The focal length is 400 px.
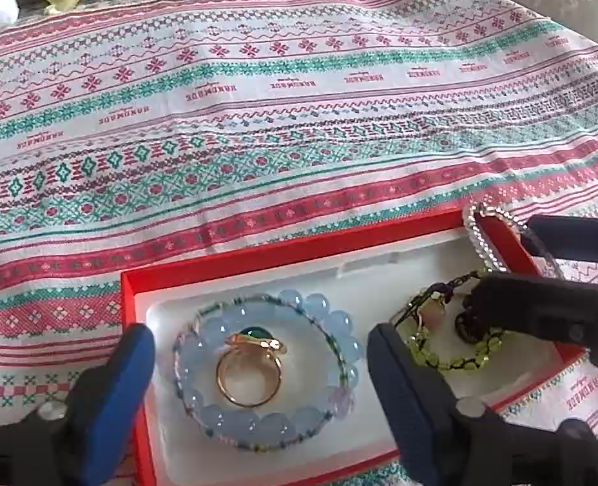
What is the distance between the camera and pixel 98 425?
0.07 metres

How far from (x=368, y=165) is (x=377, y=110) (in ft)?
0.27

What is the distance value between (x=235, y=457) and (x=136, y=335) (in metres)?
0.06

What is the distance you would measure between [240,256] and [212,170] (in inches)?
3.60

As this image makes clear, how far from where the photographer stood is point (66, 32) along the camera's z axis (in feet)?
0.95

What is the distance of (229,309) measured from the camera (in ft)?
0.49

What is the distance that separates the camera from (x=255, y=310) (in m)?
0.15

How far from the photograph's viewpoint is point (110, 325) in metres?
0.18

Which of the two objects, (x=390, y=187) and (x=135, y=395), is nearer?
(x=135, y=395)

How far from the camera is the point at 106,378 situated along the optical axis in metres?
0.09

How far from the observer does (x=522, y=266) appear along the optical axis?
16.3 cm

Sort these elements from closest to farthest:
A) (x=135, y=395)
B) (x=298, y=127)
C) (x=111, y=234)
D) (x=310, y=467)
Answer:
(x=135, y=395) → (x=310, y=467) → (x=111, y=234) → (x=298, y=127)

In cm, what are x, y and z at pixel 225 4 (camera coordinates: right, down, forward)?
(-6.8, -23.7, 34.1)

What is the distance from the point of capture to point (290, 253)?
0.16 metres

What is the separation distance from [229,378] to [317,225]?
0.359 feet

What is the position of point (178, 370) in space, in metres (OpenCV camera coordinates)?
(-0.042, 0.046, 0.133)

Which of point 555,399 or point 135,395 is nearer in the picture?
point 135,395

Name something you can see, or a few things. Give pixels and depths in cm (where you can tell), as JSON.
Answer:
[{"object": "shallow red box", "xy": [163, 427], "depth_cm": 12.2}, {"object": "pale blue bead bracelet", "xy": [269, 428]}, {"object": "gold ring", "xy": [250, 383]}]
